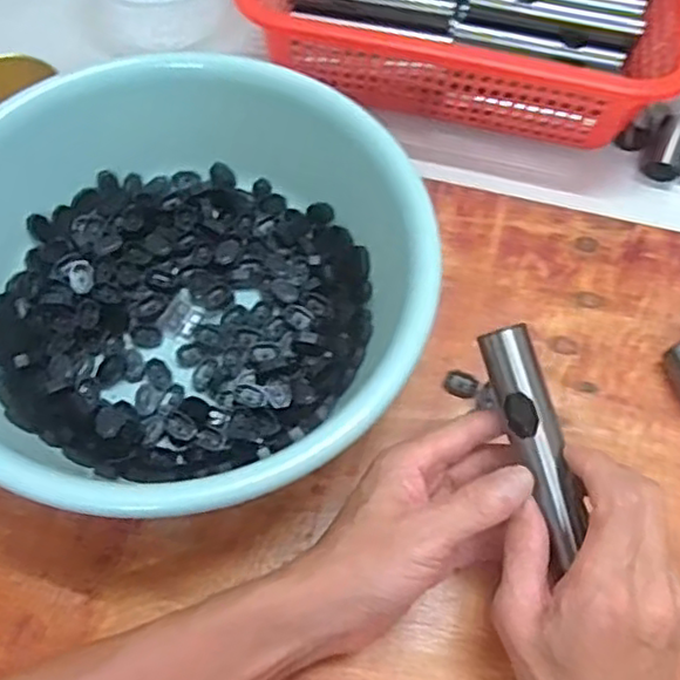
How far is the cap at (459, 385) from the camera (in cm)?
46.3
